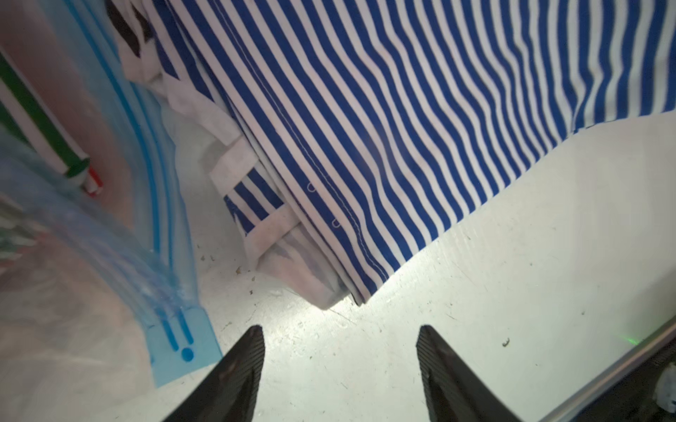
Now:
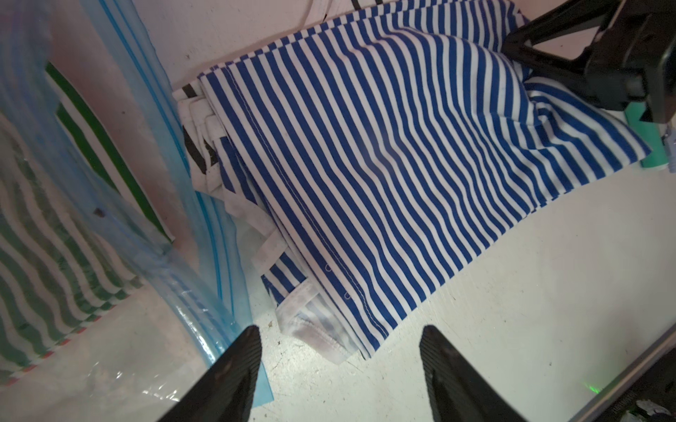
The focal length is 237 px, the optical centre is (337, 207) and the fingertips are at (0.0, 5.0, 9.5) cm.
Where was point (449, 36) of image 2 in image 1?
out of view
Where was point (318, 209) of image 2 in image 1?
[297, 109]
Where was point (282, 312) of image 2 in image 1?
[251, 244]
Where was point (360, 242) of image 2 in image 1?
[356, 156]
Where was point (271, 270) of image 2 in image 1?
[237, 190]
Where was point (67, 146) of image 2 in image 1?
out of view
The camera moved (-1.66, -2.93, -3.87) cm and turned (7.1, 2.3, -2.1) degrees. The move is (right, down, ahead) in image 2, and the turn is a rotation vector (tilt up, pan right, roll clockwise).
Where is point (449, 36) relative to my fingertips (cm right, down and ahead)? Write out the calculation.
Match in image 1: out of view, so can't triangulate
Depth: about 17.3 cm
Right of the camera: about 8.2 cm
Down from the camera: about -11.7 cm
Offset = (right, down, depth) - fingertips = (8.2, -11.7, 17.3) - (0.0, 5.0, 9.5) = (8.2, -16.7, 7.8) cm
Between the fingers? no
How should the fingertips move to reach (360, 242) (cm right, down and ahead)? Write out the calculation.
Match in image 1: (356, 156)
Lens distortion: small, but non-square pixels can throw off triangulation
Depth: about 16.2 cm
Right of the camera: about 1.5 cm
Down from the camera: about 2.2 cm
Offset = (right, down, depth) - fingertips = (1.5, 2.2, 16.2) - (0.0, 5.0, 9.5) = (1.5, -2.8, 6.7) cm
Between the fingers? no
